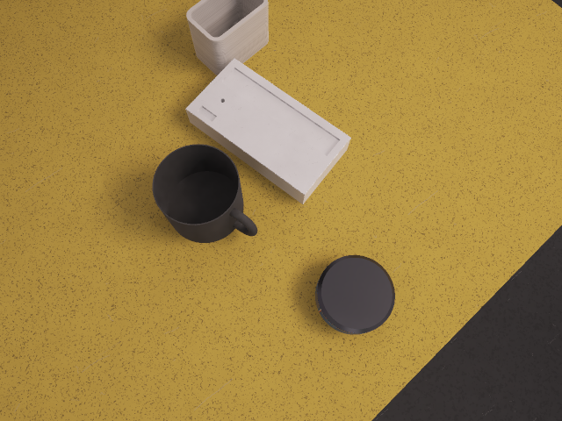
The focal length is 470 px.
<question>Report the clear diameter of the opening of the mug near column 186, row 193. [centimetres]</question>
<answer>approx. 9cm</answer>
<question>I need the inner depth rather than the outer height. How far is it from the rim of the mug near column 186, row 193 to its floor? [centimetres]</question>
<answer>approx. 7cm</answer>
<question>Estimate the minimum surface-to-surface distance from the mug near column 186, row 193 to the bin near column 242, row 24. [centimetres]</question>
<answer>approx. 14cm</answer>
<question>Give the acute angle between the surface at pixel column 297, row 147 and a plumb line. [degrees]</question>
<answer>approx. 90°</answer>
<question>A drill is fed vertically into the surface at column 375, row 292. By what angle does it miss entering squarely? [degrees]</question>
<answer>approx. 0°</answer>
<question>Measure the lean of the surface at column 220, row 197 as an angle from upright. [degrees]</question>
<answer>approx. 90°</answer>
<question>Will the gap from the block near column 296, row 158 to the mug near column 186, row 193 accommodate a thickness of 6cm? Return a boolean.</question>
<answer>false</answer>
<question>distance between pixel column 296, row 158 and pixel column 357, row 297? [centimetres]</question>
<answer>approx. 18cm</answer>
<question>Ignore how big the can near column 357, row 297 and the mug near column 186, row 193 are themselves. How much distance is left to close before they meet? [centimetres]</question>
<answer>approx. 8cm</answer>
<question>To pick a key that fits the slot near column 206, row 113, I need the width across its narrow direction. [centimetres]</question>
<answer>approx. 1cm</answer>
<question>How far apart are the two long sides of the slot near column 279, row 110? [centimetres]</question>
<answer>approx. 3cm</answer>
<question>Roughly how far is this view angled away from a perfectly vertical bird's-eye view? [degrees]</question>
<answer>approx. 18°</answer>
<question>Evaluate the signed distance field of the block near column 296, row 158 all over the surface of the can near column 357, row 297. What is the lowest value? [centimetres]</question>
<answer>approx. 8cm</answer>
